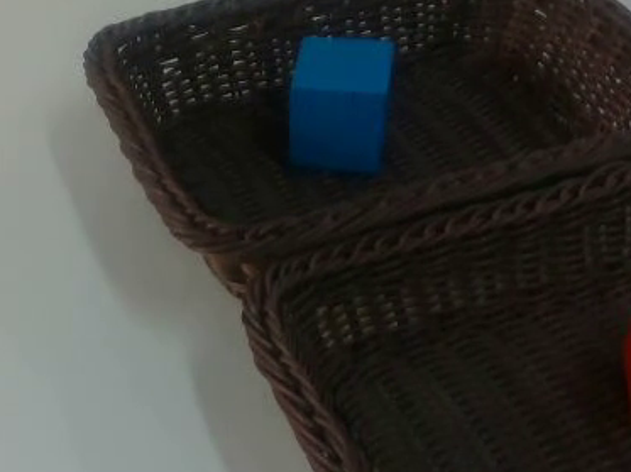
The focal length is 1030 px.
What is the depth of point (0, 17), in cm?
69.6
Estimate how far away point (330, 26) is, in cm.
60.0
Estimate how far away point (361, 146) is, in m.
0.548
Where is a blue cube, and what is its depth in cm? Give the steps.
Pixel: (340, 80)
Opposite edges: (332, 170), (345, 39)
Size in the image = sqrt((345 - 332)^2 + (170 - 39)^2) = 132 px
Physical size ≈ 6.8 cm
Distance = focal length * physical size / size in the image = 1030 * 6.8 / 132 = 53.1 cm
